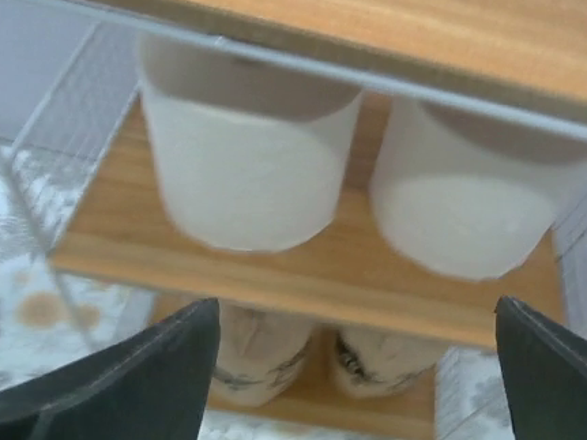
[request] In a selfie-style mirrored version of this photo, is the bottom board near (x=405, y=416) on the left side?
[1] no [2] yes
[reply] [2] yes
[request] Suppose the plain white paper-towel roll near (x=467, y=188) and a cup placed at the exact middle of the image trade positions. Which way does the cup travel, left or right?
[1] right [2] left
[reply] [1] right
